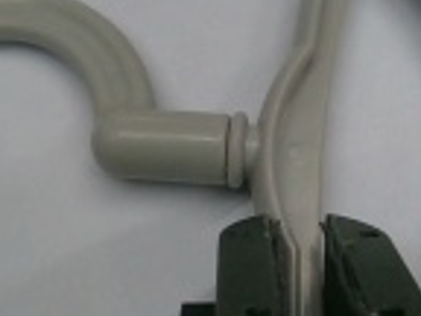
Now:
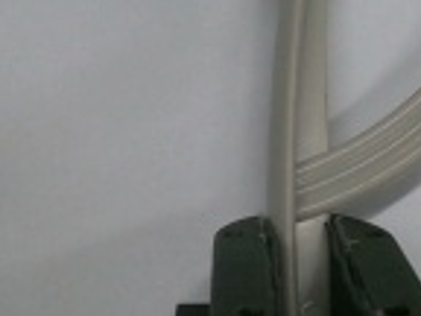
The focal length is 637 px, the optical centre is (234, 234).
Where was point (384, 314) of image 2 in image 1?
on the gripper
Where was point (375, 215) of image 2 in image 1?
out of view
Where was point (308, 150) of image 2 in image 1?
out of view
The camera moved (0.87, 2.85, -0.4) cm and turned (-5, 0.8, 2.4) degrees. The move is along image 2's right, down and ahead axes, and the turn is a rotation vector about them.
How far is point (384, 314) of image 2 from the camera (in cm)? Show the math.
In image 1: it moves with the camera, so can't triangulate
Depth by eye ≈ 7.3 cm
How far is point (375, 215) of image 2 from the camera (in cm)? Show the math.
In image 1: out of view, so can't triangulate
Depth by eye ≈ 9.8 cm
